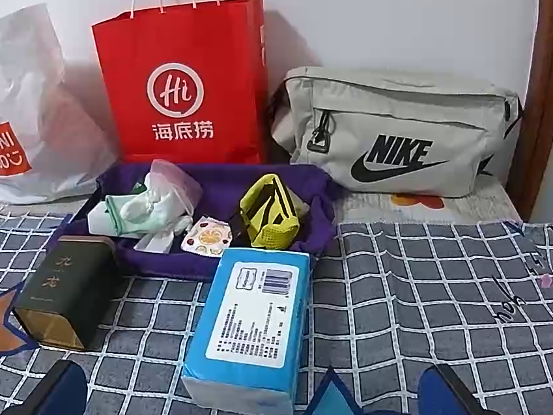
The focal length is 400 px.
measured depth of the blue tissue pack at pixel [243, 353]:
12 inches
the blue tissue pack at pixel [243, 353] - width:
4 inches
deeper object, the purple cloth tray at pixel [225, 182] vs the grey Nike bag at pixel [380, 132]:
the purple cloth tray
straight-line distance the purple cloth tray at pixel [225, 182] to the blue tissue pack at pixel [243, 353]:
13 inches
